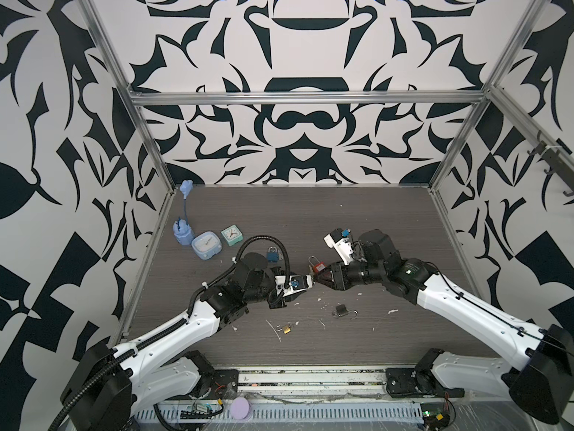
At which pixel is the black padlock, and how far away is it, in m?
(341, 310), 0.885 m
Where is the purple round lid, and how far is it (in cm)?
(239, 405), 64.5 cm
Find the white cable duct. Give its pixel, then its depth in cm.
(147, 413), 71.2 cm
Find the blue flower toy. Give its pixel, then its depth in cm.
(184, 235), 99.9 cm
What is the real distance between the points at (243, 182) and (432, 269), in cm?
90.4
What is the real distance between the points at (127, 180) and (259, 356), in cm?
72.6
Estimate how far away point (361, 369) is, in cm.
78.9
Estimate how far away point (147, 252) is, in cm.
107.9
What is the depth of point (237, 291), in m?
0.611
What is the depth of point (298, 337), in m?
0.839
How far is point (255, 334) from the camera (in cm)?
84.8
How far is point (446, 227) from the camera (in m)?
1.157
